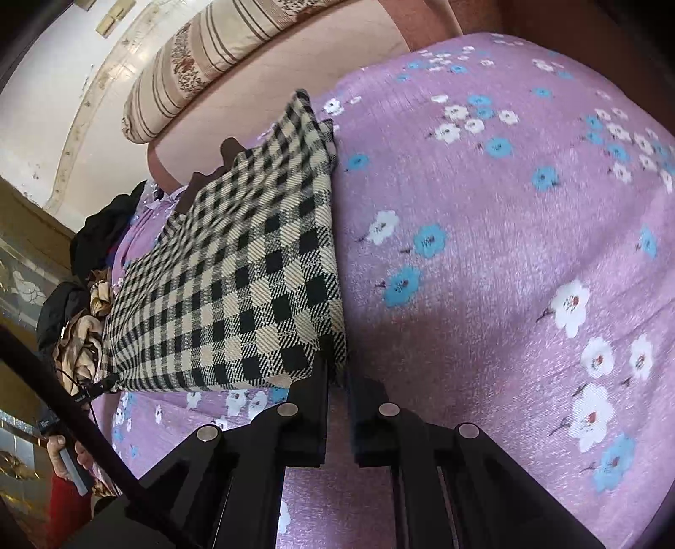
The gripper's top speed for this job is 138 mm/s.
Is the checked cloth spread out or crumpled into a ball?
The checked cloth is spread out mostly flat.

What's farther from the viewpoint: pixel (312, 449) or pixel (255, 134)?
pixel (255, 134)

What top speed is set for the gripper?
138 mm/s

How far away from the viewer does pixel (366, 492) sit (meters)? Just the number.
0.10

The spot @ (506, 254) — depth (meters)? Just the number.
0.11

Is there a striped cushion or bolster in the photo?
Yes, there is a striped one near the top left.

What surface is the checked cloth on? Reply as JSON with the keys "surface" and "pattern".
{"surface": "purple fabric cover", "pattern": "white and blue flowers"}

